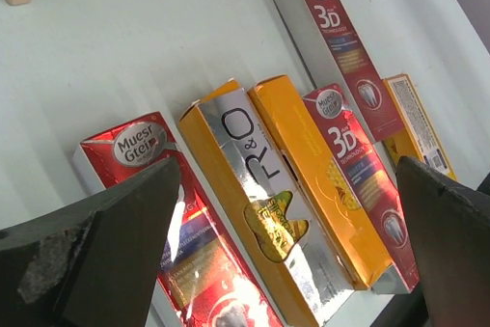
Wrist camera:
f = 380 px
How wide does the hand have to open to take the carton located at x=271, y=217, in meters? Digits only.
0.059

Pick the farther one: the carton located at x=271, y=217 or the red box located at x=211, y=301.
carton

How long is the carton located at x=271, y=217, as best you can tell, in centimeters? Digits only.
18.6

